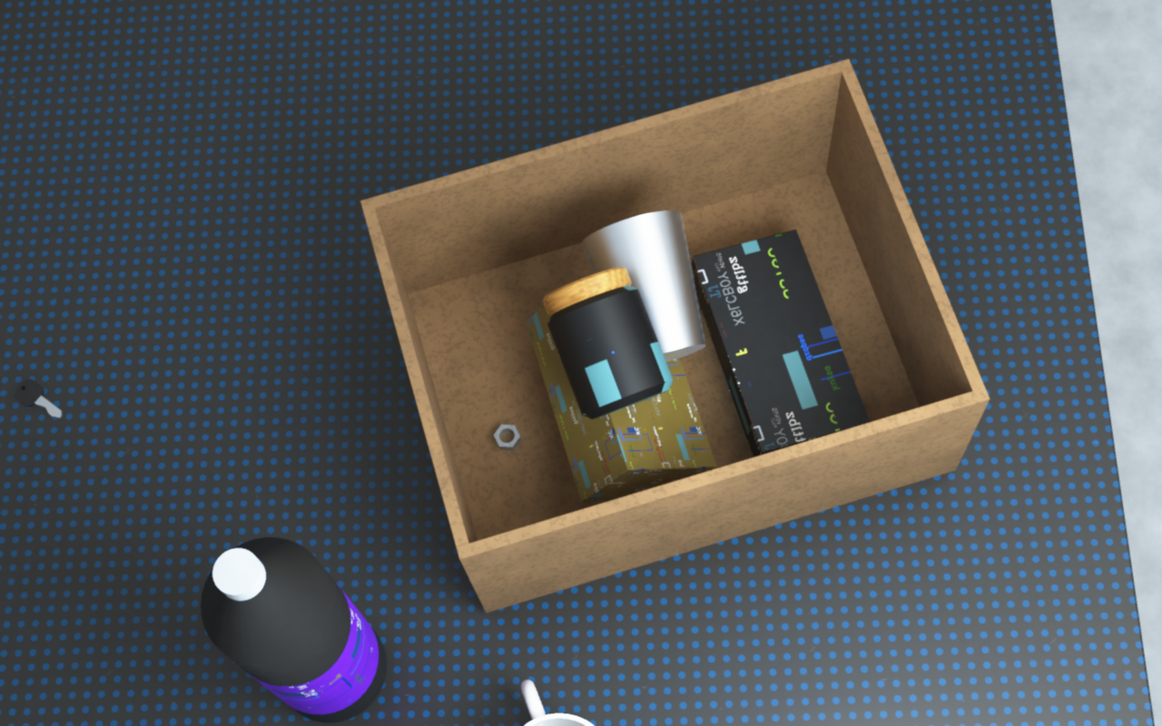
Q: Let me know whether the nut at <504, 430> is farther from the camera than 4 metres.
A: nope
Q: What's the spatial distance between the nut at <504, 430> and the key at <35, 397> (metres)? Round it.
A: 0.4
Q: Can you tell how far the box at <776, 343> is from the camera (metres)? Round it.
A: 1.4
Q: Let me check the distance from the box at <776, 343> to the spot at pixel <863, 69>. Use metres. Round it.
A: 0.3
Q: For the log: distance between the spot at pixel <675, 368> and the cup at <654, 275> (metres)? Round it.
A: 0.1
